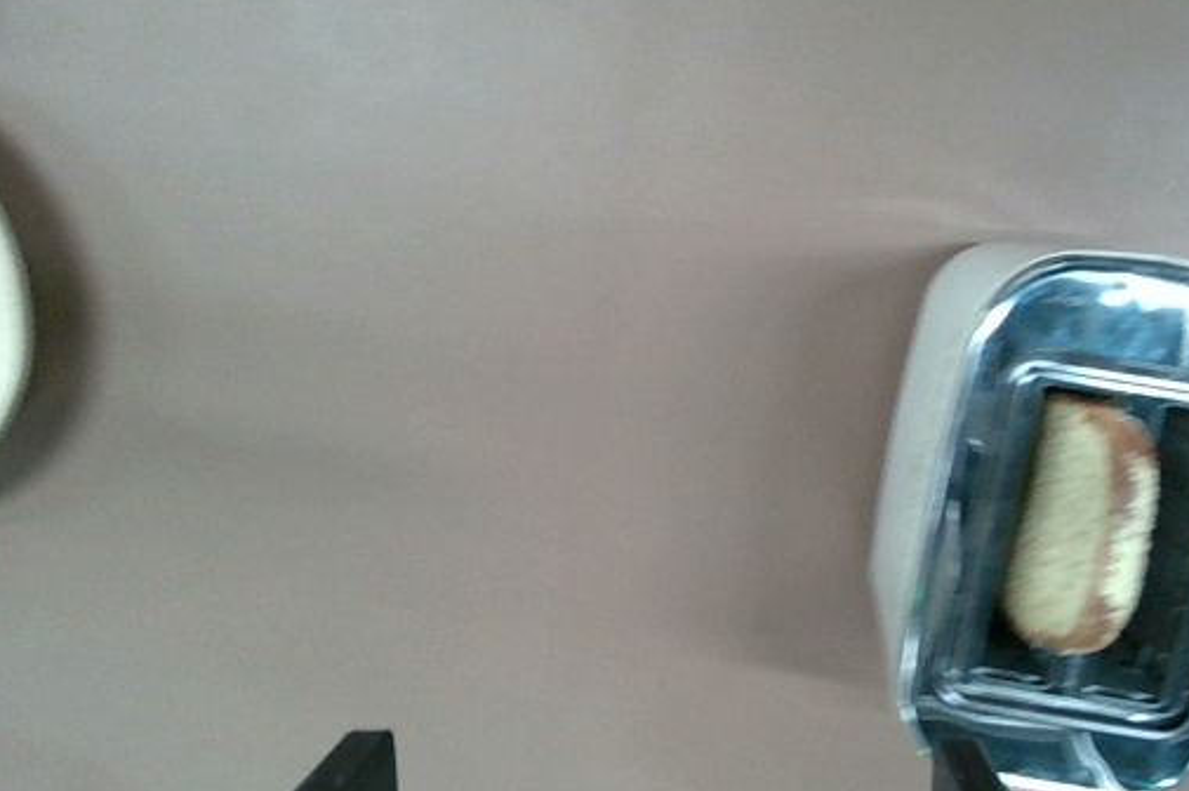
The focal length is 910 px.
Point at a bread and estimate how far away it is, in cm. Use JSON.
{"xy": [1081, 552], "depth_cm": 38.0}
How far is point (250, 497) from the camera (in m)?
0.613
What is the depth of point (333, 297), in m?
0.579
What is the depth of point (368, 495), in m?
0.607
